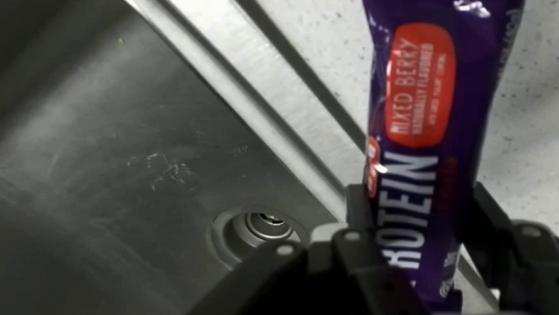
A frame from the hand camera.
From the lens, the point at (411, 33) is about 116 mm away.
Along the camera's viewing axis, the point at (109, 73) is 403 mm out.
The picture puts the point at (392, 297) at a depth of 90 mm.
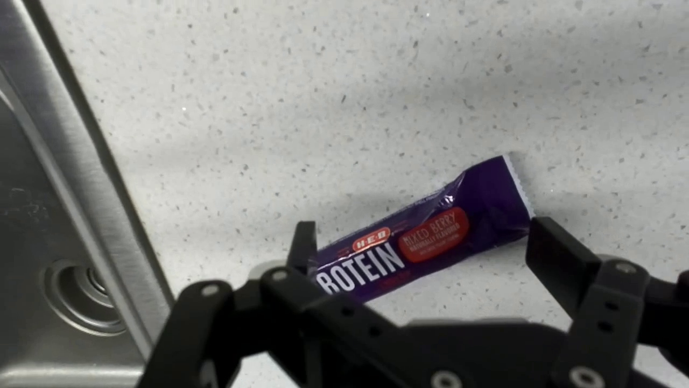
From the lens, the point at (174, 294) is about 256 mm away.
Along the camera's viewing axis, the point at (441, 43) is 169 mm out.
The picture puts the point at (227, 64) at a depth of 184 mm.
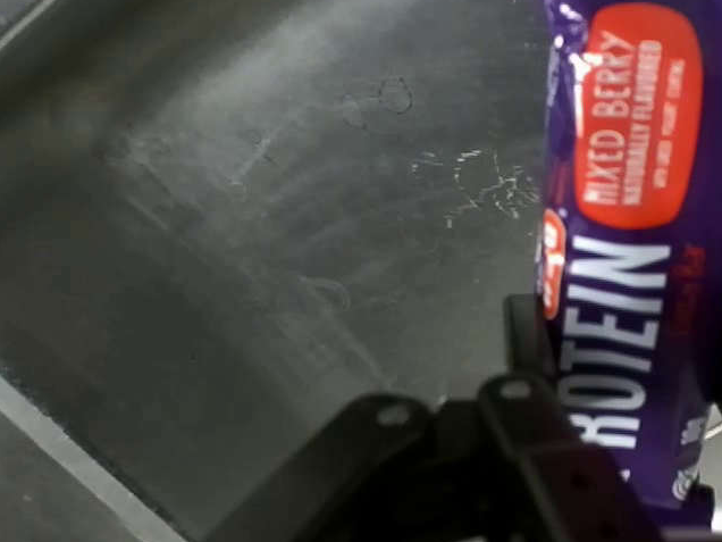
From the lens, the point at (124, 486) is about 392 mm away.
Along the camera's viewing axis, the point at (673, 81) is 116 mm out.
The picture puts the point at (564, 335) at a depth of 143 mm.
